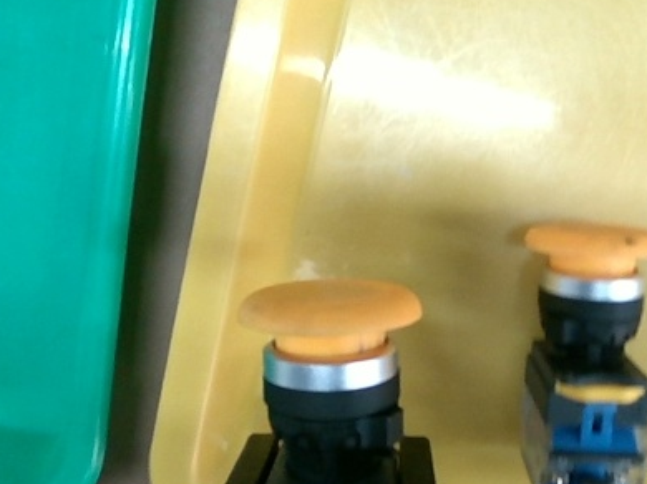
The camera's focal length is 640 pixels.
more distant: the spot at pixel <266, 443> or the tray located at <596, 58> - The tray located at <596, 58>
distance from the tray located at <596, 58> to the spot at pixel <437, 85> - 1.9 in
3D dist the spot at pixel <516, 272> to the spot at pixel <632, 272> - 1.5 in
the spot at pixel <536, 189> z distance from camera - 7.7 in
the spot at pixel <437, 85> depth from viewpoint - 7.7 in
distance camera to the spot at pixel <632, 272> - 6.8 in
